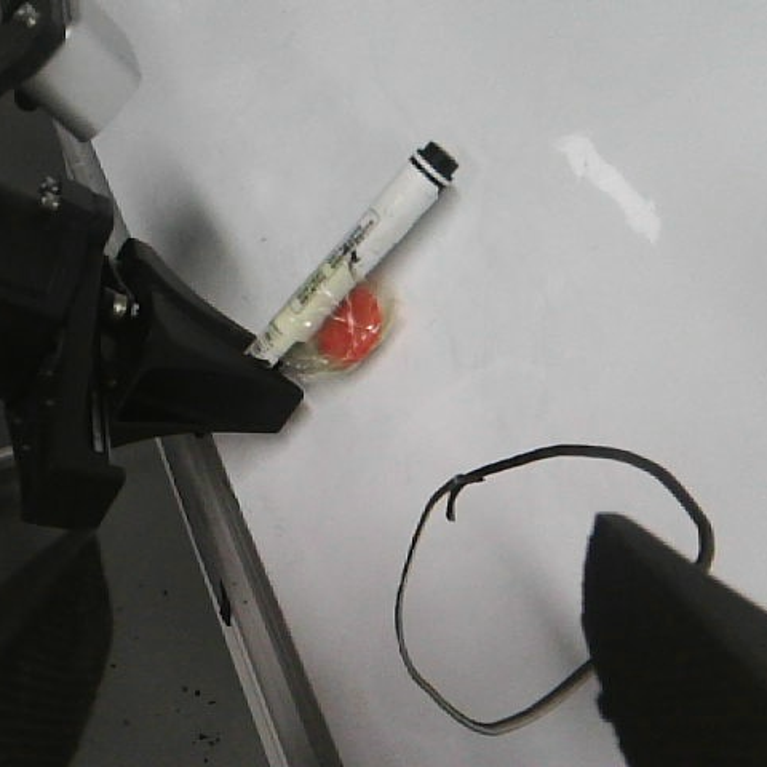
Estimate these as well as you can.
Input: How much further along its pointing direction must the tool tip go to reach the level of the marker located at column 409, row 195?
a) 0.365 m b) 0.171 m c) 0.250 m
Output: b
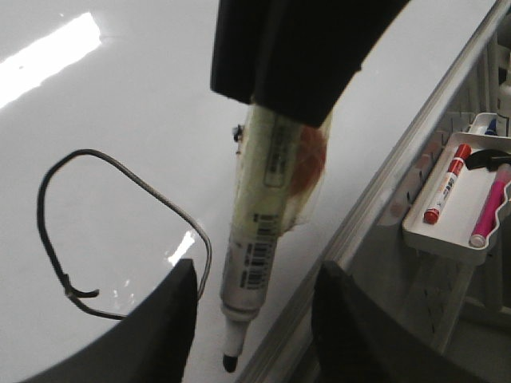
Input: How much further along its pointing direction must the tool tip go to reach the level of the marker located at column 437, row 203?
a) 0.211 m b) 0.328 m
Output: b
